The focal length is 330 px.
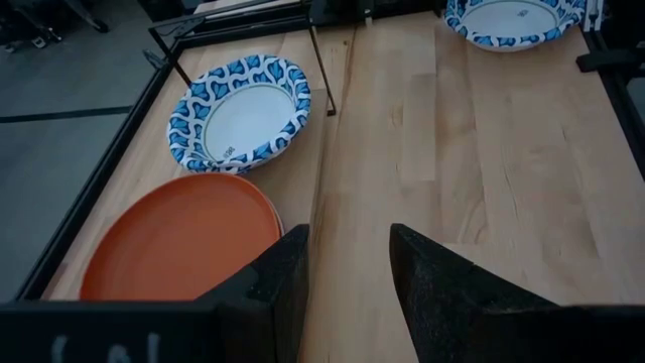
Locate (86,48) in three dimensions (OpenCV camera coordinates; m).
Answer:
(-2.245, -1.278, 3.036)

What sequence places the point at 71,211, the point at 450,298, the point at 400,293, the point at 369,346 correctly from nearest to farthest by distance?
1. the point at 450,298
2. the point at 400,293
3. the point at 369,346
4. the point at 71,211

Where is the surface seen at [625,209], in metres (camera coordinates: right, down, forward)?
(0.303, 0.025, 0.325)

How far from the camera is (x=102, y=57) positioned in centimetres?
285.1

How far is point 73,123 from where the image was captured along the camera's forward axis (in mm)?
2367

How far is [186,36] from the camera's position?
72.1 cm

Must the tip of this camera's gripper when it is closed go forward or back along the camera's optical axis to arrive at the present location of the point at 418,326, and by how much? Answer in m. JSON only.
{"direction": "back", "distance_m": 0.028}

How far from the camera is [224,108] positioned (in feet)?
1.460

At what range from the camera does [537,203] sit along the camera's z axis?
13.77 inches

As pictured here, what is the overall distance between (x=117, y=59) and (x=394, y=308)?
3.266 metres

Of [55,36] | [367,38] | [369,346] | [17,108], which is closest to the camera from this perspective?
[369,346]

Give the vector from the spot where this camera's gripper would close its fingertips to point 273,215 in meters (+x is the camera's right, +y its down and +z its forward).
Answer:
(-0.058, 0.010, 0.197)

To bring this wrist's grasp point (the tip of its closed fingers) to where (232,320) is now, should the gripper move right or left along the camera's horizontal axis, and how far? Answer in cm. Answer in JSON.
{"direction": "left", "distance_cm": 2.2}

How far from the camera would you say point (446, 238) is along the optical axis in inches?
13.91

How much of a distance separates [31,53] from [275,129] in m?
4.245

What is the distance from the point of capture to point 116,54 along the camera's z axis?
2818mm

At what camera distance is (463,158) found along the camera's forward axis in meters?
0.402

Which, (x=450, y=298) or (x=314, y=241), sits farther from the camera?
(x=314, y=241)

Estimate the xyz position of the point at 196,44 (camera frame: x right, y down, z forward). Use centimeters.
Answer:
(-28.4, -30.9, 71.5)

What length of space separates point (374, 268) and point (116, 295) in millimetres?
262

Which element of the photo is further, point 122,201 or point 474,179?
point 122,201

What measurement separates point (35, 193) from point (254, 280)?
2.655 metres

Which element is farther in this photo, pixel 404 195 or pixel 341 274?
pixel 404 195

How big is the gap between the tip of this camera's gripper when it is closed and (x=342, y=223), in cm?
28.6

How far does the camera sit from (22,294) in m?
0.434

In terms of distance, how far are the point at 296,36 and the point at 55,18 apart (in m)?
4.021

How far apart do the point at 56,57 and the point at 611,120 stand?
4.110m
